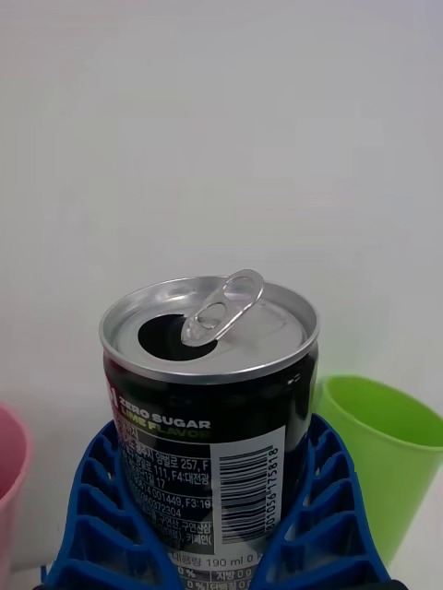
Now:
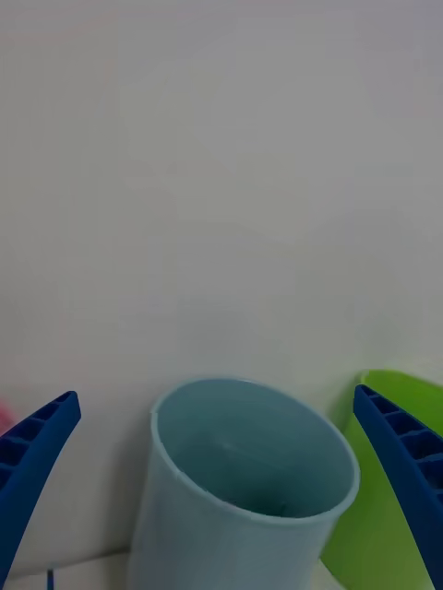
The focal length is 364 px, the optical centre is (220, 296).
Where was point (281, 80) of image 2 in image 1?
[246, 128]
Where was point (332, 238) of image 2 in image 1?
[294, 258]
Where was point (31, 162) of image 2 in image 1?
[35, 200]
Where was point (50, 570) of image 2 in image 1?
[43, 565]
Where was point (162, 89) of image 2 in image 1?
[146, 138]
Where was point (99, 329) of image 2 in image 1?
[90, 340]
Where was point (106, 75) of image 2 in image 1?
[99, 128]
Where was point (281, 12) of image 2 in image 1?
[244, 74]
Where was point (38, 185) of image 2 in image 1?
[40, 219]
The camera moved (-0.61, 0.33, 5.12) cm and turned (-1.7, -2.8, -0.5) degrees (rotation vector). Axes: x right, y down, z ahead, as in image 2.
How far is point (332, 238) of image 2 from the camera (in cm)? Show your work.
Match in image 1: (294, 258)
Lens distortion: small
Without the rotation = (294, 258) rotated by (1.7, 2.8, 0.5) degrees = (313, 247)
Shift in x = 313 − 332 = -19 px
Pixels from centre = 313 − 220 = 93 px
Depth = (focal length × move right − pixels from centre × move ahead) ÷ shift = (364 × (-0.61) − 93 × 5.12) ÷ (-19) = (-222.04 − 476.16) ÷ (-19) = -698.2 ÷ (-19) = 36.7 cm
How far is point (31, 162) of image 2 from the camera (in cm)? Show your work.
Match in image 1: (35, 200)
Lens distortion: small
Without the rotation = (35, 200) rotated by (1.7, 2.8, 0.5) degrees = (56, 189)
Shift in y = 189 − 162 = 27 px
Pixels from centre = 189 − 296 = -107 px
Depth = (focal length × move down − pixels from centre × move ahead) ÷ shift = (364 × 0.33 − (-107) × 5.12) ÷ 27 = (120.12 − (-547.84)) ÷ 27 = 667.96 ÷ 27 = 24.7 cm
